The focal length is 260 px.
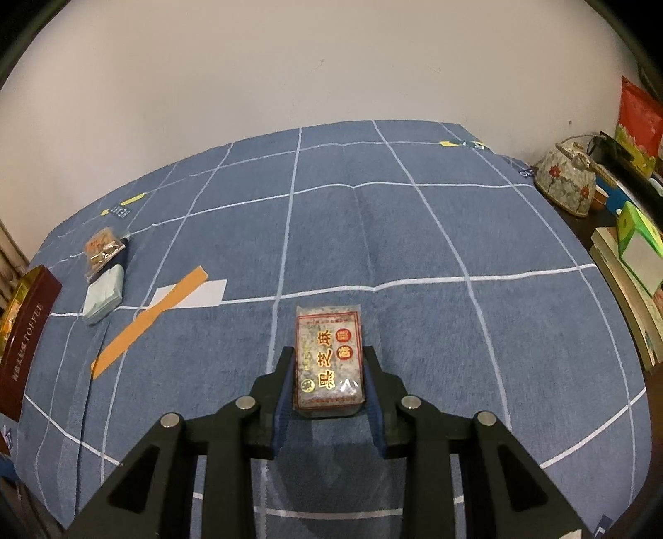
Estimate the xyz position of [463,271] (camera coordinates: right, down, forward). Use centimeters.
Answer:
(9.2, -1.1, 15.5)

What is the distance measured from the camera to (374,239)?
18.4cm

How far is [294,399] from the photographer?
98mm

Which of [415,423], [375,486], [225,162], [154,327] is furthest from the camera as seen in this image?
[225,162]

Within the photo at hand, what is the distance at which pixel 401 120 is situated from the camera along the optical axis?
1.204ft

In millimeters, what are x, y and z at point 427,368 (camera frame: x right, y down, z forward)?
(52, 42, 120)

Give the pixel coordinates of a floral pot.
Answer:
(566, 183)

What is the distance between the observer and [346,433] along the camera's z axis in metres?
0.105

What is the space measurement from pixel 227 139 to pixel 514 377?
0.518 metres

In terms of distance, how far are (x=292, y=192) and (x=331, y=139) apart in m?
0.155

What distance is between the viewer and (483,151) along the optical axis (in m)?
0.273

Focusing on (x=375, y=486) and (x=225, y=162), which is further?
(x=225, y=162)

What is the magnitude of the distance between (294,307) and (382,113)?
1.302 ft

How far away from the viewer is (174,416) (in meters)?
0.063

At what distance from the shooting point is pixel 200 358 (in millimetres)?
138

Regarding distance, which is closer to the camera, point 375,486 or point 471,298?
point 375,486

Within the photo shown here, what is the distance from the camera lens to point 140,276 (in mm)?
198

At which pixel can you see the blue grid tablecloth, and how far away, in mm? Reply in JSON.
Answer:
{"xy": [373, 232], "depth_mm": 188}

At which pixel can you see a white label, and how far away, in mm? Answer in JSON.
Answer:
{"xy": [194, 297], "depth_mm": 170}

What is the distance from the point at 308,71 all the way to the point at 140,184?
15.18 inches
